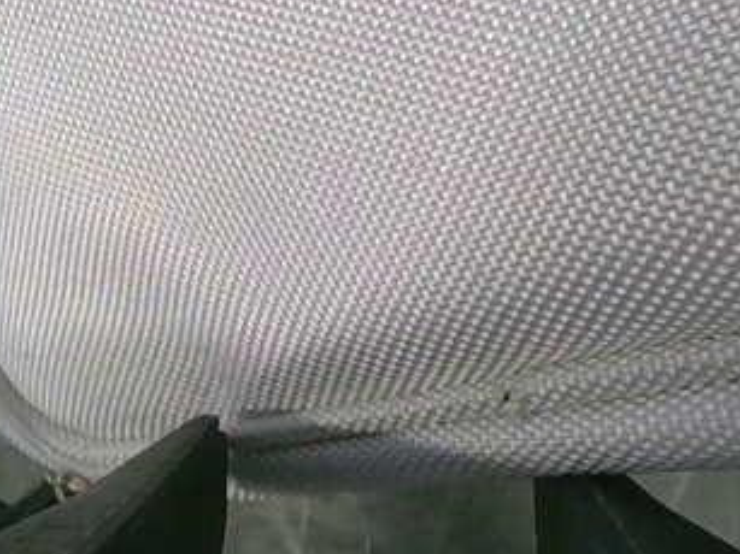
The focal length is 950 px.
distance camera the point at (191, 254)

~13.7 cm

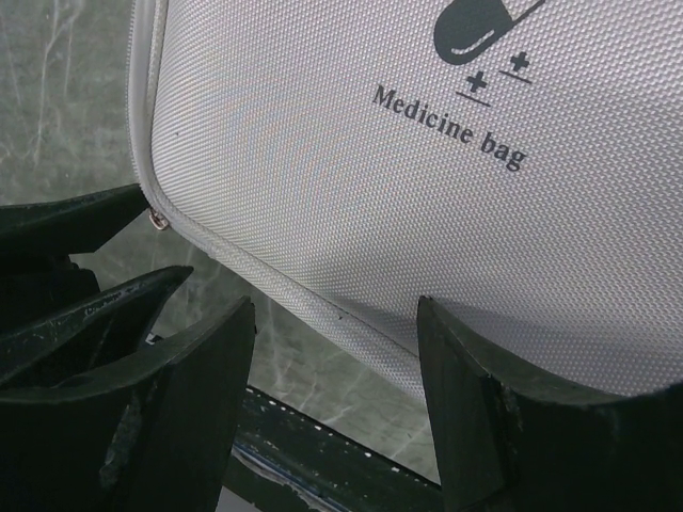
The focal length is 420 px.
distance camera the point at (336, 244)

~14.7 cm

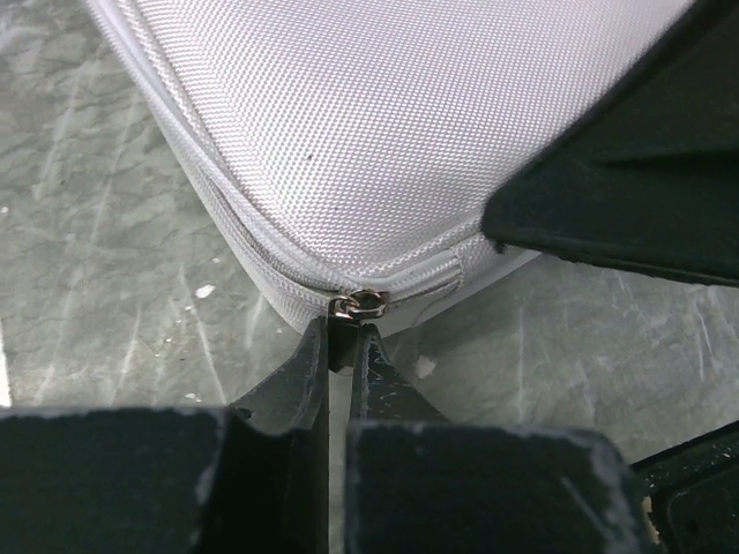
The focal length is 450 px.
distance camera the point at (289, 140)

~12.7 cm

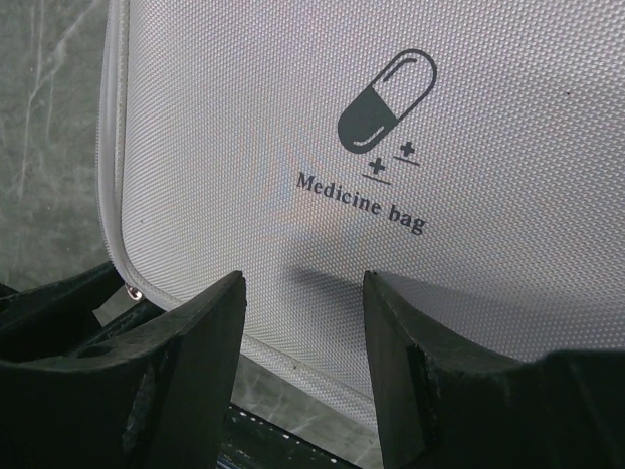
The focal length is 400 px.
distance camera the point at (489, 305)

~12.7 cm

